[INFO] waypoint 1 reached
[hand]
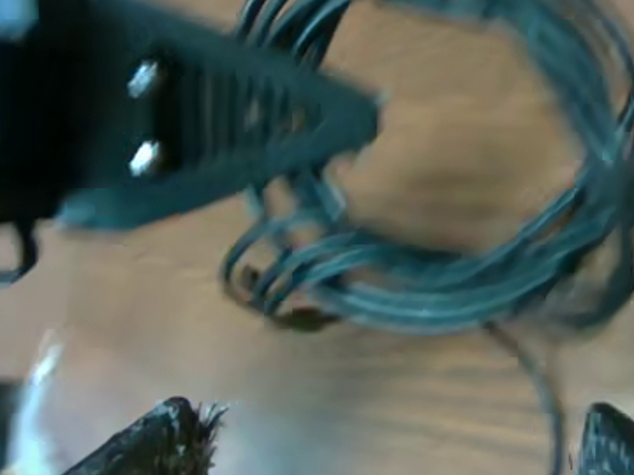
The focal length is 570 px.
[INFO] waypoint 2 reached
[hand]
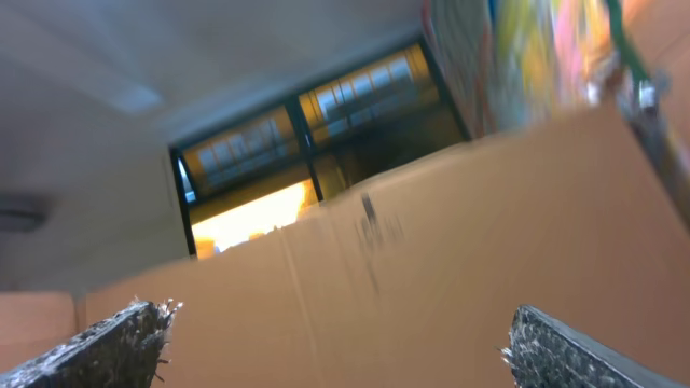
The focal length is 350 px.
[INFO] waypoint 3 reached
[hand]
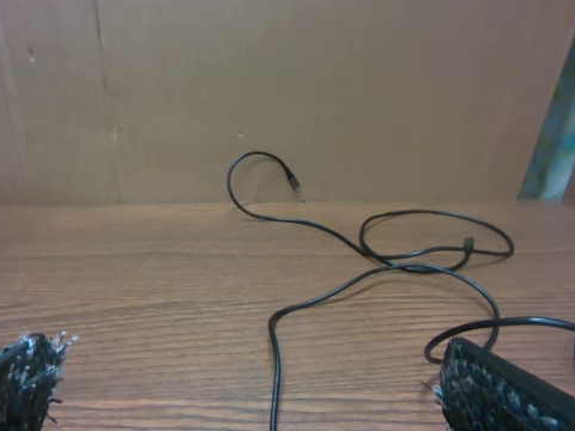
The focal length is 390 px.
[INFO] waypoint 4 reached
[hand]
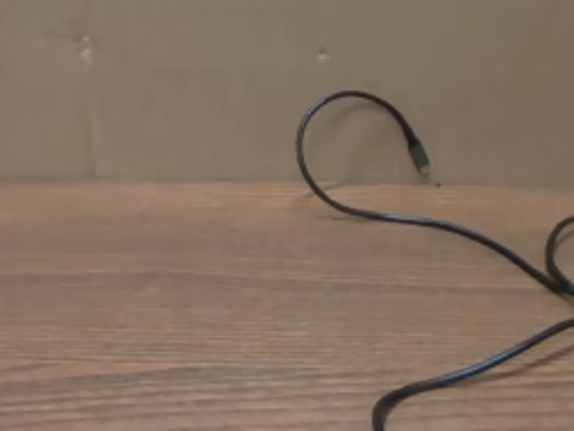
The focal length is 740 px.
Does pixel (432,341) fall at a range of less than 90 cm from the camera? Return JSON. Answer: {"estimate": true}
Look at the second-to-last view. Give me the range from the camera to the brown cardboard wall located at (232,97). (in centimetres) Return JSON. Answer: {"estimate_cm": 56.9}
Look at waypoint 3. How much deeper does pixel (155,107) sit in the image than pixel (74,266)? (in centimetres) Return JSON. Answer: {"estimate_cm": 11.6}
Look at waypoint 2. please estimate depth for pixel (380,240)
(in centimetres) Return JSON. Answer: {"estimate_cm": 84.0}
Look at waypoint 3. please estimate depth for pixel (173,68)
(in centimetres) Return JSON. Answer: {"estimate_cm": 54.3}
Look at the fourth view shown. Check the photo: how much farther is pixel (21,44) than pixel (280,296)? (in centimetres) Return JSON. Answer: {"estimate_cm": 12.5}
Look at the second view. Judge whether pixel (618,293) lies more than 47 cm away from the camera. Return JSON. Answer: {"estimate": true}
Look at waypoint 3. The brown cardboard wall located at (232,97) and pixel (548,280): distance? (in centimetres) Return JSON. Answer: {"estimate_cm": 46.5}
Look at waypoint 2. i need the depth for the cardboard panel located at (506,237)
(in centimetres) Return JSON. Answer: {"estimate_cm": 76.0}
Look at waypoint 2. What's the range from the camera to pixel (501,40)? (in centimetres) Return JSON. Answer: {"estimate_cm": 137.9}
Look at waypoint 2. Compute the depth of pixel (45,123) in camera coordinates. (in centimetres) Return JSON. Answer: {"estimate_cm": 281.5}
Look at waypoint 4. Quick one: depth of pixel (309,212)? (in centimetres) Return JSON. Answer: {"estimate_cm": 58.9}
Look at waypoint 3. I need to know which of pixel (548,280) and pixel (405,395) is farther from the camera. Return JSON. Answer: {"estimate": "pixel (548,280)"}
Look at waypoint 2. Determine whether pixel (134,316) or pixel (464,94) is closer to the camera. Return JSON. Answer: {"estimate": "pixel (134,316)"}
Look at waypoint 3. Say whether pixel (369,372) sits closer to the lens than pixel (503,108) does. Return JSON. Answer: {"estimate": true}
